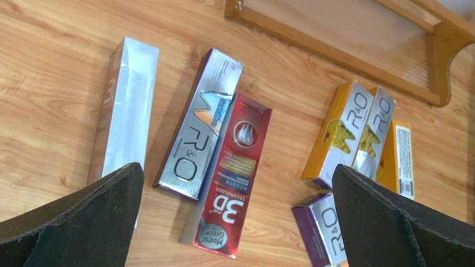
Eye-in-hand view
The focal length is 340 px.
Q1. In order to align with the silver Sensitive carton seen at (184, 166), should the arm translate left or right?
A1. left

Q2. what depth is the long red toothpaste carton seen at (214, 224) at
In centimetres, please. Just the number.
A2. 38.3

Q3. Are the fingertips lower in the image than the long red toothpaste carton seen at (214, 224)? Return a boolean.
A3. false

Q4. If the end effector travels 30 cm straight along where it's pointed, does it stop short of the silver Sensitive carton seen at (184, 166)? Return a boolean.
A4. false

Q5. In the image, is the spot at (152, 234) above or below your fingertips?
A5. below

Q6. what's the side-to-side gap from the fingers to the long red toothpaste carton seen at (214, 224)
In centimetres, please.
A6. left 2.8

